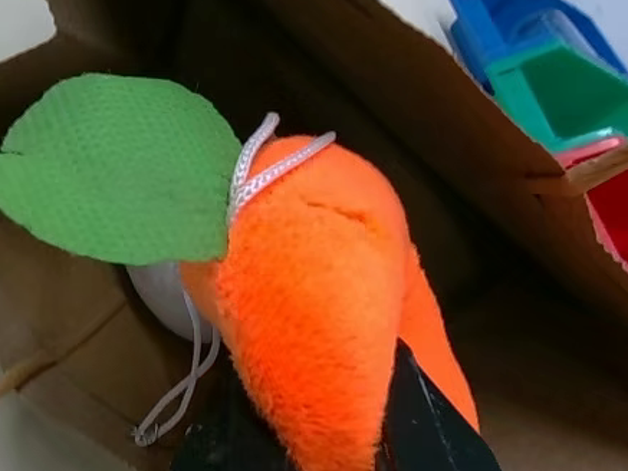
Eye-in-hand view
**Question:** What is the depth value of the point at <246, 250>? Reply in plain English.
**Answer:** Somewhere near 7.3 cm.

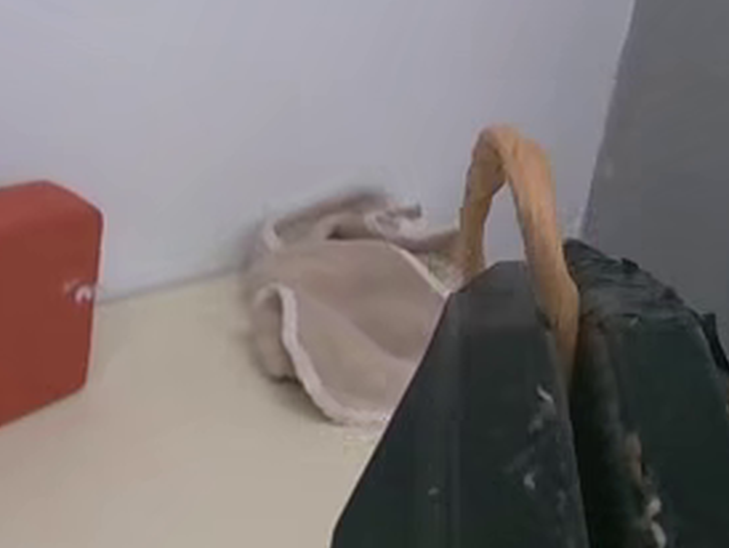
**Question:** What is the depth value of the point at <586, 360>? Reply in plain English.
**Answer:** Somewhere near 7.5 cm.

